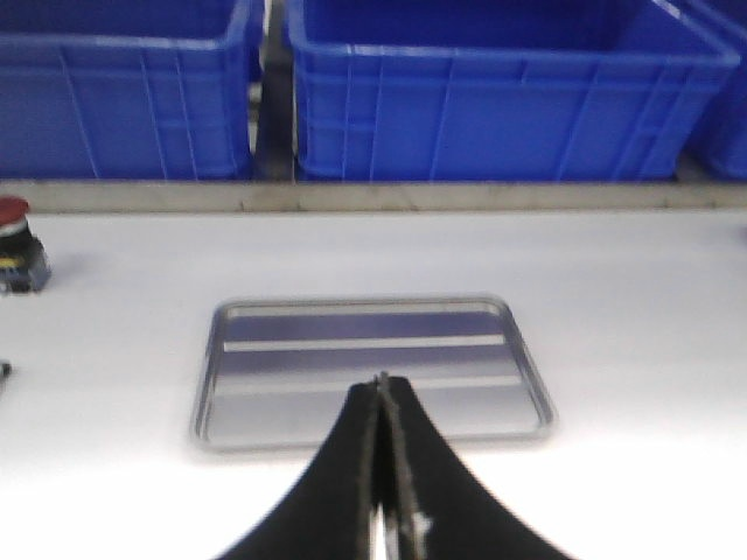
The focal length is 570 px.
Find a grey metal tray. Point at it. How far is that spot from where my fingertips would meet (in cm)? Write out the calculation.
Where the fingertips would meet: pixel (384, 424), depth ≈ 11.7 cm
Grey metal tray: pixel (284, 362), depth ≈ 41.7 cm
Forward = object depth − fingertip depth = 41.7 − 11.7 = 30.0 cm
Right of the fingertips ≈ -6.5 cm
Down from the fingertips ≈ 3.7 cm
Total distance = √(forward² + right² + down²) = √(30.0² + (-6.5)² + 3.7²) = 30.9 cm
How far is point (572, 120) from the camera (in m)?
0.569
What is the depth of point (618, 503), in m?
0.342
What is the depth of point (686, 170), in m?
0.664
